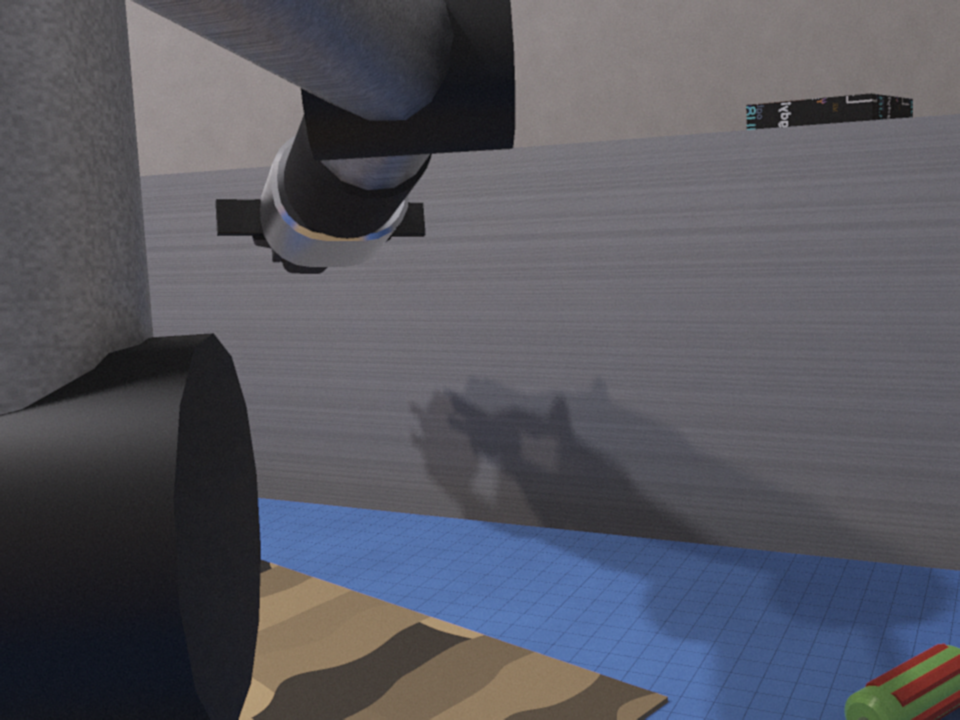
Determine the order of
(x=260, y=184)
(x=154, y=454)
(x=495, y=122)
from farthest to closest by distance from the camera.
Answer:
(x=260, y=184)
(x=495, y=122)
(x=154, y=454)

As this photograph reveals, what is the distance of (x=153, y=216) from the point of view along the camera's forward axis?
2.790 feet

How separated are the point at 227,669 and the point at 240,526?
0.096 ft

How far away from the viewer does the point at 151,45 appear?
8.123ft

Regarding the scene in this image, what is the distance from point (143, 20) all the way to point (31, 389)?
8.323 ft

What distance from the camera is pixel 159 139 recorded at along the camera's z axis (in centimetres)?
251.1

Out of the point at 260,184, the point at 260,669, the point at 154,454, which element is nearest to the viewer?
the point at 154,454

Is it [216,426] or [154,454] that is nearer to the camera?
[154,454]

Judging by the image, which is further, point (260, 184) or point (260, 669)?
point (260, 184)

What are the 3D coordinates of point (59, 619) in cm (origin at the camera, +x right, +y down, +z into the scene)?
(-6.1, 3.8, 15.4)

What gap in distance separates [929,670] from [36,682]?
35.9 cm

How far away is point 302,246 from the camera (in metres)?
0.540

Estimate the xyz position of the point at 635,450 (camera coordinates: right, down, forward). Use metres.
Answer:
(0.103, 0.060, 0.697)

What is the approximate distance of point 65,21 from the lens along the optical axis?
168 millimetres

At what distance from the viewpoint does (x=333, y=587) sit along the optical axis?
1.934 feet

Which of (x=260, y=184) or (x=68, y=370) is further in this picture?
(x=260, y=184)

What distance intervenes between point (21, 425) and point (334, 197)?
321mm

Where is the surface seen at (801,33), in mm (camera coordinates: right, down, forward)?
(913, -928, 2995)

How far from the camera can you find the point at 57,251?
16.7 centimetres

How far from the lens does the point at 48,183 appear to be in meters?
0.166

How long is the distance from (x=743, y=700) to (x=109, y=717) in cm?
33.7

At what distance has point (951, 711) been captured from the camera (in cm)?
42.1

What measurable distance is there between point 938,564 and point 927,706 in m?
0.244
